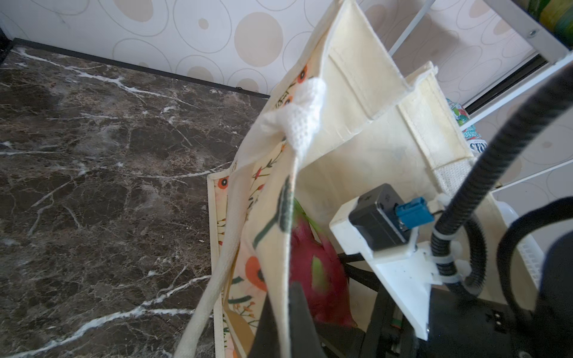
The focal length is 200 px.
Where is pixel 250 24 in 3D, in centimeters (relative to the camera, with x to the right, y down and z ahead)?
(-6.6, -29.0, 39.9)

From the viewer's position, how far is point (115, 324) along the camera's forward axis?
0.231 meters

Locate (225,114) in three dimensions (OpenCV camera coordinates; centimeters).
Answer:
(-12.5, -13.0, 42.9)

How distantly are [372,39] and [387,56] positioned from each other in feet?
0.046

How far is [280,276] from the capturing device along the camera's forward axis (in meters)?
0.070

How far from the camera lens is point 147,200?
0.300m

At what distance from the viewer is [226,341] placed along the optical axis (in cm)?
26.1

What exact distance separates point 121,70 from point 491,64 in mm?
948

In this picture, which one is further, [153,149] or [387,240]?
[153,149]

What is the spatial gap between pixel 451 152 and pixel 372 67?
0.112m

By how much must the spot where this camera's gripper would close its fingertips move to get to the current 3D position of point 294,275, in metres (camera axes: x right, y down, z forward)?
(0.012, 0.044, 0.119)

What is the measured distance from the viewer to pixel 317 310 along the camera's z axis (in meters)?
0.201

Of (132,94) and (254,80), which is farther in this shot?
(254,80)

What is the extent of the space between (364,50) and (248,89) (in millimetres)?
438

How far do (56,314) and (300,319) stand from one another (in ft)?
1.009

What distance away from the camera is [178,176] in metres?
0.333

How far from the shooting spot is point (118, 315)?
0.235 m

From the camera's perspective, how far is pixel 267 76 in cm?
50.0

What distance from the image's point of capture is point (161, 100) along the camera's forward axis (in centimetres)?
38.3

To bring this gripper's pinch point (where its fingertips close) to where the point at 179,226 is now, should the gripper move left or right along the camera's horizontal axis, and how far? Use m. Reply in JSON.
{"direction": "left", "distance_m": 0.156}

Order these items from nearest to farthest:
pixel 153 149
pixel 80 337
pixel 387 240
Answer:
1. pixel 387 240
2. pixel 80 337
3. pixel 153 149

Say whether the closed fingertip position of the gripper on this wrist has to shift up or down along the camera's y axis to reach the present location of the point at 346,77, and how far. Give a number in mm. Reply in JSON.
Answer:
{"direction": "up", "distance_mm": 117}

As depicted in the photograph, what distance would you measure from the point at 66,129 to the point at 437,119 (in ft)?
1.552

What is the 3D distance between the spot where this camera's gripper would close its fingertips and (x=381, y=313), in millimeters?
99

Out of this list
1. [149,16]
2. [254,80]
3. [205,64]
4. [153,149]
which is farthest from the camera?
[254,80]

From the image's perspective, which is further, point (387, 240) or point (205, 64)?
point (205, 64)

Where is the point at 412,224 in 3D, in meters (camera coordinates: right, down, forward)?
(0.081, 0.026, 0.126)
